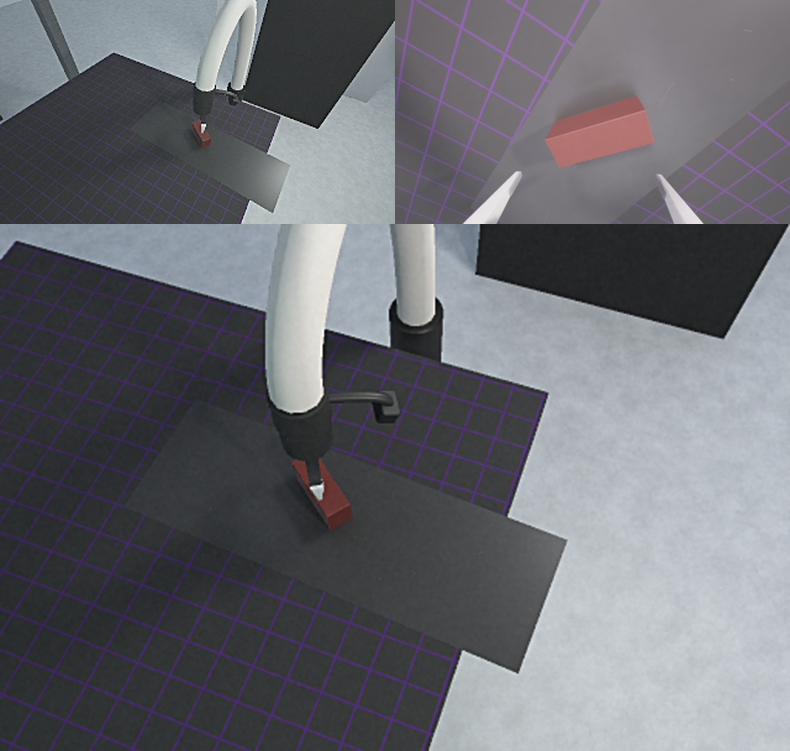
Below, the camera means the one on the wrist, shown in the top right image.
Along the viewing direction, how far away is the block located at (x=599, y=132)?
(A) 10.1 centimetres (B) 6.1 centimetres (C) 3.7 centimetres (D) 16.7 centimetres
D
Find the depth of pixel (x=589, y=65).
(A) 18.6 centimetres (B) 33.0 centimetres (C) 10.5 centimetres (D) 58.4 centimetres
A
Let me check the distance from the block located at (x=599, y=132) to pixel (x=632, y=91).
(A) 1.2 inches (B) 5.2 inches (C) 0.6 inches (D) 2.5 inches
D
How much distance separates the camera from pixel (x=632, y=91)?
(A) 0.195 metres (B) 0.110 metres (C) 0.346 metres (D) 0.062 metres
A
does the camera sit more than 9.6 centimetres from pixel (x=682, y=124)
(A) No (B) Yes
B
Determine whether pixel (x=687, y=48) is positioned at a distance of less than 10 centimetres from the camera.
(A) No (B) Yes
A
